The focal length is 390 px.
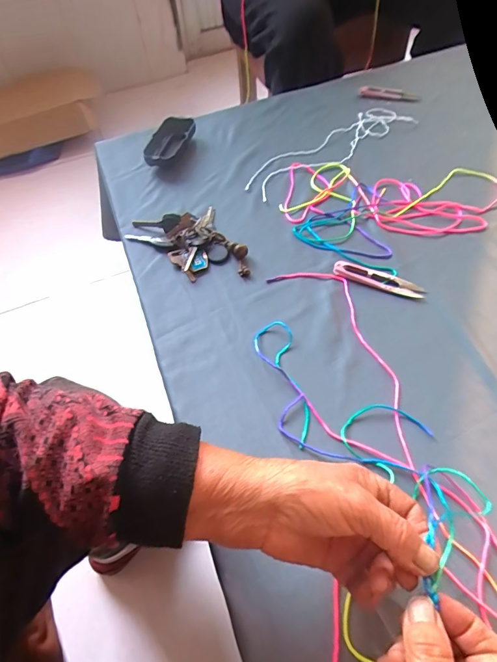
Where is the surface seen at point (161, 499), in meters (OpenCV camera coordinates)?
(-0.053, 0.102, 0.238)

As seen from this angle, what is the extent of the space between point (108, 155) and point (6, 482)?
566 millimetres

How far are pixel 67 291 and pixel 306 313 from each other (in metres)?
0.951

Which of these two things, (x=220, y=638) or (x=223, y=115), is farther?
(x=223, y=115)

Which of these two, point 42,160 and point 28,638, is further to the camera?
point 42,160

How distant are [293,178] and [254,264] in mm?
185

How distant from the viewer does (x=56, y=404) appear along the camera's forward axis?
0.270 metres

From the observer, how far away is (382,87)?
2.338 ft

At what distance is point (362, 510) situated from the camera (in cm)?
23.3

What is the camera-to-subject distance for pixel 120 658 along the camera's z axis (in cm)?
63.2

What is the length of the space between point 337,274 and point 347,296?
0.106ft

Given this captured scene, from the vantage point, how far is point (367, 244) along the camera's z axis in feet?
1.606

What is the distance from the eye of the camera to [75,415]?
263mm

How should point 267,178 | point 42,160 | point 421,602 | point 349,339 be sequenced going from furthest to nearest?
point 42,160, point 267,178, point 349,339, point 421,602

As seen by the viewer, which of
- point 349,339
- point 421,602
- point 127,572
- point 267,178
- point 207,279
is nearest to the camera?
point 421,602

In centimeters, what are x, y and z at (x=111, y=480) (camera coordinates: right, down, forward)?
(-8.2, 9.0, 23.6)

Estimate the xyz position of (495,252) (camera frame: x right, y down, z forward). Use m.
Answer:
(0.292, -0.093, 0.465)

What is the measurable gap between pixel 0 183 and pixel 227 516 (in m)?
1.656

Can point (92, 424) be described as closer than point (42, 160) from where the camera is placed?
Yes

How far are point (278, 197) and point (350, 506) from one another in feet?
1.426

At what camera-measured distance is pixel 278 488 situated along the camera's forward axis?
24.2 cm

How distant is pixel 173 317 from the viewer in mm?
449

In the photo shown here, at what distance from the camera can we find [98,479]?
23.7 cm
